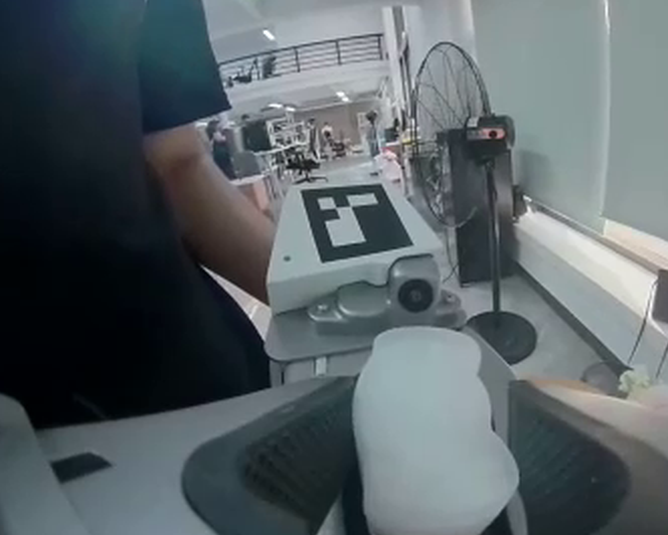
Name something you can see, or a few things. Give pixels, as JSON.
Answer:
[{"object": "tub", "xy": [427, 425]}]

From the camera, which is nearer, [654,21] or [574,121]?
[654,21]

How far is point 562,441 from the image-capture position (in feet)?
0.21

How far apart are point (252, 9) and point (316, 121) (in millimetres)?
2333

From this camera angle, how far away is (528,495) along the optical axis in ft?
0.27

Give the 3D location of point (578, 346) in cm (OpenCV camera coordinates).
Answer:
(116.2, 44.2, 116.4)

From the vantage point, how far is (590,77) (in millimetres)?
867

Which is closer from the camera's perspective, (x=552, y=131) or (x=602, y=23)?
(x=602, y=23)

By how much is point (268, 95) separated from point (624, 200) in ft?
17.63

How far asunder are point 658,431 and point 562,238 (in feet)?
6.02

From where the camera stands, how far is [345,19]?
13.430ft

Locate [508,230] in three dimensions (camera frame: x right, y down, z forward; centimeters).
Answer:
(114.4, -23.6, 178.1)

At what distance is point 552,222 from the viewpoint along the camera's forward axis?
1613 millimetres

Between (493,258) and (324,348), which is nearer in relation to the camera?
(324,348)

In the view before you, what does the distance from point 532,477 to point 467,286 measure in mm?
2067

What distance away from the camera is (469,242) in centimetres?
181.6

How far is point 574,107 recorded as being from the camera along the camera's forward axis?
104.2 centimetres

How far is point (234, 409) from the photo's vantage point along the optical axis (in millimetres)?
93
